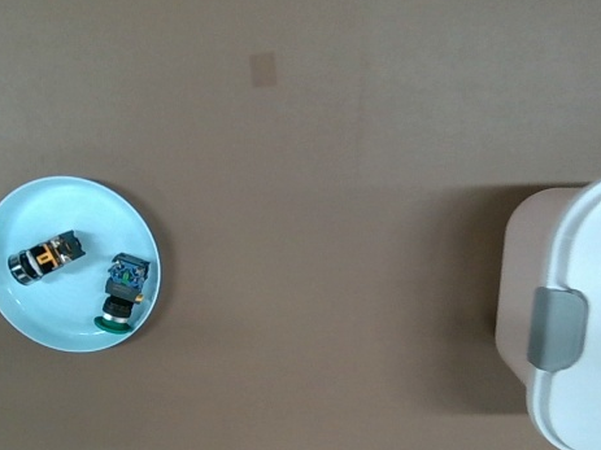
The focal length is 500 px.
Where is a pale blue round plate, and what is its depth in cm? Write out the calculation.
Location: (52, 310)
Endpoints: (70, 177), (70, 350)
Span in pixels = 350 - 177 = 173 px
Actual span ≈ 18.3 cm
Depth = focal length · actual span / span in pixels = 500 · 18.3 / 173 = 52.9 cm
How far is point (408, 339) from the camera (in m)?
0.547
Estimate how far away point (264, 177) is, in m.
0.505
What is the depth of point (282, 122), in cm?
49.1
